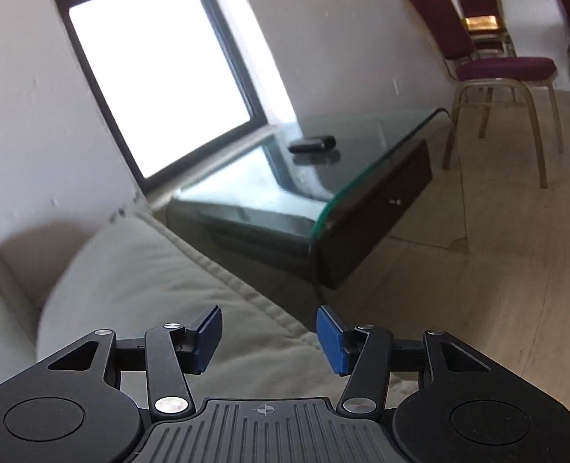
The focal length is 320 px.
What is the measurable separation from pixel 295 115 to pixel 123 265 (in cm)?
66.8

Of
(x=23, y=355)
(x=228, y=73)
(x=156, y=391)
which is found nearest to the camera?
(x=156, y=391)

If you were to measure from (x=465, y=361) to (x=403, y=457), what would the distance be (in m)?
0.042

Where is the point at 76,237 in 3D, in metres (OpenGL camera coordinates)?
(-0.407, -0.006, -0.530)

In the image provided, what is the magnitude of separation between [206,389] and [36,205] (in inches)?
21.16

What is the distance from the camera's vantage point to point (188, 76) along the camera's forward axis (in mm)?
695

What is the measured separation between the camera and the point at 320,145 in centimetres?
60.6

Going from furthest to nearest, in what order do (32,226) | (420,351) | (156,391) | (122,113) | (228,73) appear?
1. (228,73)
2. (122,113)
3. (32,226)
4. (420,351)
5. (156,391)

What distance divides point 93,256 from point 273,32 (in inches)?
28.29

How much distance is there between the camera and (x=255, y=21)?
706 millimetres

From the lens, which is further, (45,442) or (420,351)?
(420,351)

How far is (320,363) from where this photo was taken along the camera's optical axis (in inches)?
7.72

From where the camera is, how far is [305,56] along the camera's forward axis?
2.713ft

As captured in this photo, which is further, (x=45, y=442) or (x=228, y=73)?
(x=228, y=73)

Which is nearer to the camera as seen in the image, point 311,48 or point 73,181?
point 73,181

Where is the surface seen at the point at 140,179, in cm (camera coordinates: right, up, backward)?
(-31.5, 11.8, -64.4)

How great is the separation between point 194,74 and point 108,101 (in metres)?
0.230

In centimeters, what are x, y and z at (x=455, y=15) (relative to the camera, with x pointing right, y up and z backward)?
(76.1, 96.3, -101.6)

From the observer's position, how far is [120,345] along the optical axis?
0.079 meters

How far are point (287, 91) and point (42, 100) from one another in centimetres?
60.6

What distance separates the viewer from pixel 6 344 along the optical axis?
13.11 inches

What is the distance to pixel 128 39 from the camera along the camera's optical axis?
0.569 m

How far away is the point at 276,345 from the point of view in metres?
0.213
